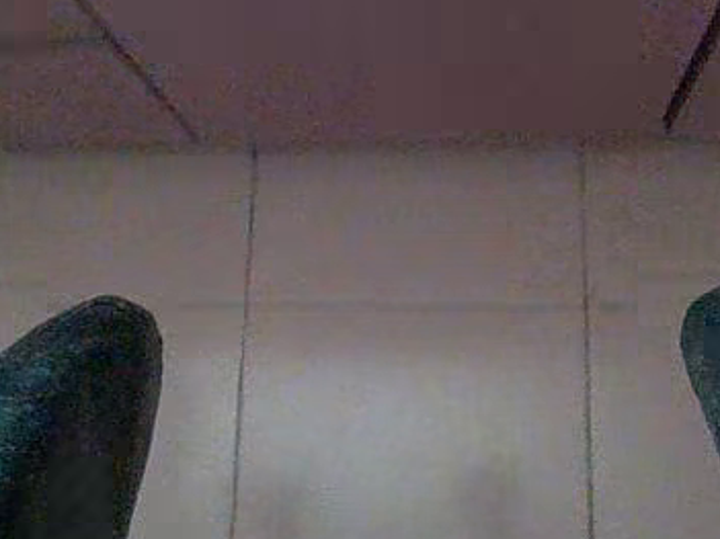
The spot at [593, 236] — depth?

72.3 centimeters

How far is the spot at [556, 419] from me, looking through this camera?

68.9 centimeters

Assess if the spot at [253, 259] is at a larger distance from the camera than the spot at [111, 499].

yes

